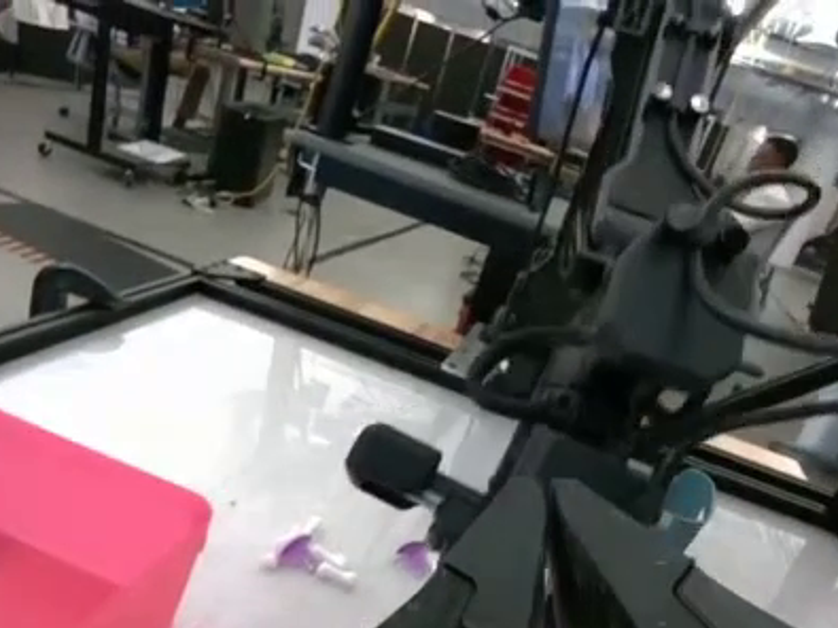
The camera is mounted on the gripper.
Lining my fingers up with the pink plastic bin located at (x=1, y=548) takes a sideways move of 0.26 m to the left.
To be aimed dead at the pink plastic bin, I should move in my camera view down.
Looking down the gripper's axis, the fingertips are behind the pink plastic bin by 0.21 m.
